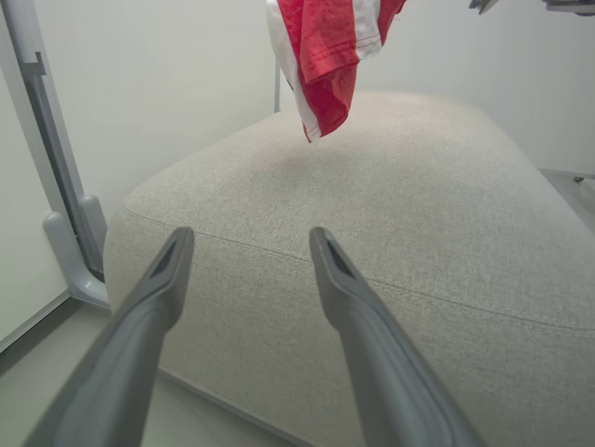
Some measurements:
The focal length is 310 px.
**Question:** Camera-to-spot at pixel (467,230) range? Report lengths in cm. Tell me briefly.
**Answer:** Somewhere near 28.6 centimetres.

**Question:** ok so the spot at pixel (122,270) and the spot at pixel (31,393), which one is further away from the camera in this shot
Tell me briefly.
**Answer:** Probably the spot at pixel (31,393).

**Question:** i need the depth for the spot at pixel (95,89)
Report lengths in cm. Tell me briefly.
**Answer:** 52.9 centimetres from the camera.

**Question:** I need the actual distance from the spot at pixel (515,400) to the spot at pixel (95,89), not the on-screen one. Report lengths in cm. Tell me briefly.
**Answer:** Around 72.8 centimetres, point to point.

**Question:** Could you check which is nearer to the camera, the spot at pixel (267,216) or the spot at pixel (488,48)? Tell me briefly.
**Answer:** The spot at pixel (267,216).

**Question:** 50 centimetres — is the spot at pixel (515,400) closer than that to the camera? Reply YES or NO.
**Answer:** YES

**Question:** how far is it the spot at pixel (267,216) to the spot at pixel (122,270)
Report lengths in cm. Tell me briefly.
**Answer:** I'd say 19.6 centimetres.

